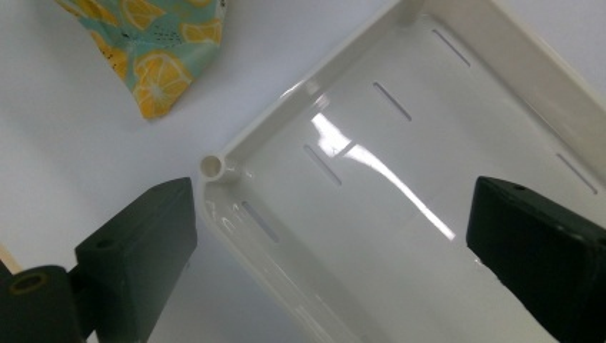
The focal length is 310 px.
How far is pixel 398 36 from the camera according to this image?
21.2 cm

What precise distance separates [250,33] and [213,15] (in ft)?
0.139

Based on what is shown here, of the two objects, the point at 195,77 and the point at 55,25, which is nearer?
the point at 195,77

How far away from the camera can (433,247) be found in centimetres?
20.1

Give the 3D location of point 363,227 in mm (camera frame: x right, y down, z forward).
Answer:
(40, 37, 203)

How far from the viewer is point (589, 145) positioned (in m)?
0.191

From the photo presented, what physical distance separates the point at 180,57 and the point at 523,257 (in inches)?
7.72

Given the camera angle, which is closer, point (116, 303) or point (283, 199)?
point (116, 303)

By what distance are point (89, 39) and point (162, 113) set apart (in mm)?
80

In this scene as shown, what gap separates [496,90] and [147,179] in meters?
0.244

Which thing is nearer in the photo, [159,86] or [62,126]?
[159,86]

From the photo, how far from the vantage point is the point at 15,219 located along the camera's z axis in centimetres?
21.6

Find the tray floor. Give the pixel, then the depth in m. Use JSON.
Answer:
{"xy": [322, 165], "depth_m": 0.207}

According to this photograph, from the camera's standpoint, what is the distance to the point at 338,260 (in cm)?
20.2

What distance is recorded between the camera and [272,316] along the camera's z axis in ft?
0.662

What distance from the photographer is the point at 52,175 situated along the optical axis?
0.708ft

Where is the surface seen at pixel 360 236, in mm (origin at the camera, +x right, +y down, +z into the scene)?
(38, 43, 203)

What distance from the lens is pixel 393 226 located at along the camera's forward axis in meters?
0.203
